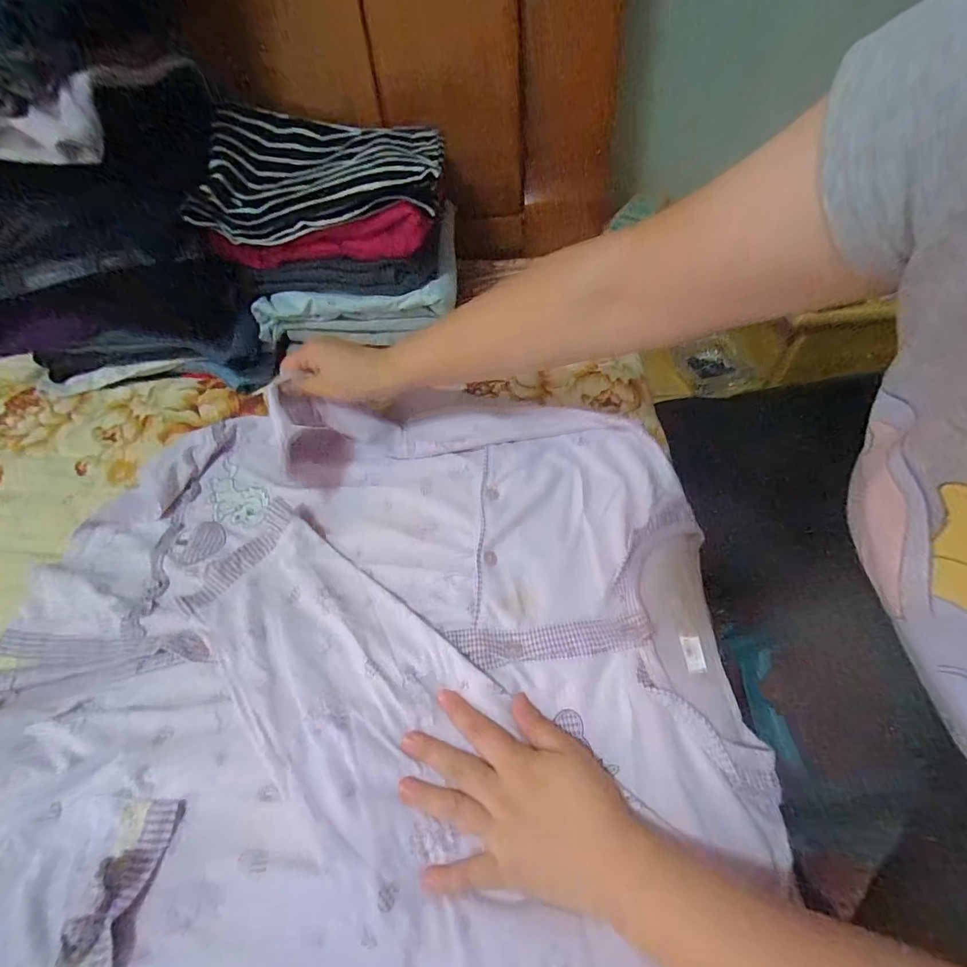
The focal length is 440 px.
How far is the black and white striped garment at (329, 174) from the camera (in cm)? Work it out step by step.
Opposite edges: (204, 174), (439, 201)
Actual size ≈ 25.8 cm
Size in the image = √((439 − 204)² + (201 − 174)²) = 237 px
Distance from the camera = focal length × actual size / size in the image = 440 × 25.8 / 237 = 47.9 cm
